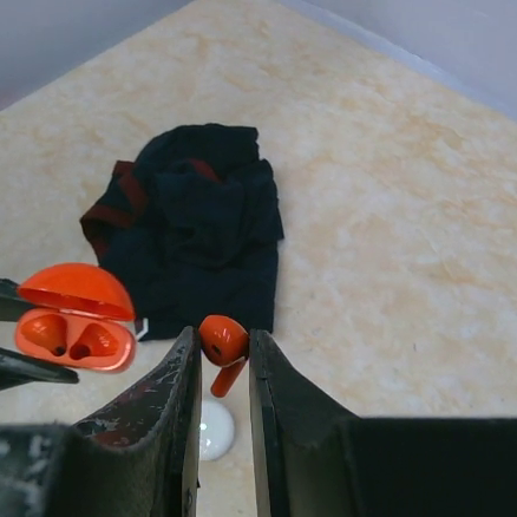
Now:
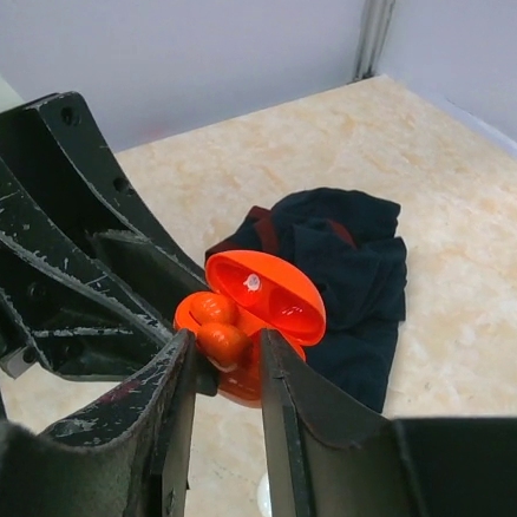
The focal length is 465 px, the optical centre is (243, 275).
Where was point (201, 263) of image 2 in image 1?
[80, 231]
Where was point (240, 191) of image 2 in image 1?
[104, 145]
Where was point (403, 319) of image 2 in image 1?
[281, 238]
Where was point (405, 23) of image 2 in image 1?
out of view
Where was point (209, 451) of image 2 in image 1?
hidden
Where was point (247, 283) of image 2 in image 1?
moved
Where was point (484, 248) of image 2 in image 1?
[349, 148]
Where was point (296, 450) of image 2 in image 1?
on the gripper
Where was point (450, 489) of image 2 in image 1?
on the gripper
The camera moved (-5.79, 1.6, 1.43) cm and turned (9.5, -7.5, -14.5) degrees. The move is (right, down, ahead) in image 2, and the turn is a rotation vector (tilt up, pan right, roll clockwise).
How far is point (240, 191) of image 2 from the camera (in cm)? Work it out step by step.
Match in image 1: (104, 145)
Lens distortion: small
Corrected for the turn = (104, 145) rotated by (-9.5, 7.5, 14.5) degrees = (196, 206)
Shift in x = 196 - 240 = -44 px
Pixels from centre = 196 - 243 = -47 px
Depth = (focal length × move right - pixels from centre × move ahead) / shift = (465 × (-5.79) - (-47) × 1.43) / (-44) = (-2692.35 - (-67.21)) / (-44) = -2625.14 / (-44) = 59.7 cm
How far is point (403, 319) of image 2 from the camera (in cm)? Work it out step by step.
Match in image 1: (281, 238)
Lens distortion: small
Corrected for the turn = (281, 238) rotated by (-9.5, 7.5, 14.5) degrees = (341, 333)
Shift in x = 341 - 403 = -62 px
Pixels from centre = 341 - 243 = 98 px
Depth = (focal length × move right - pixels from centre × move ahead) / shift = (465 × (-5.79) - 98 × 1.43) / (-62) = (-2692.35 - 140.14) / (-62) = -2832.49 / (-62) = 45.7 cm
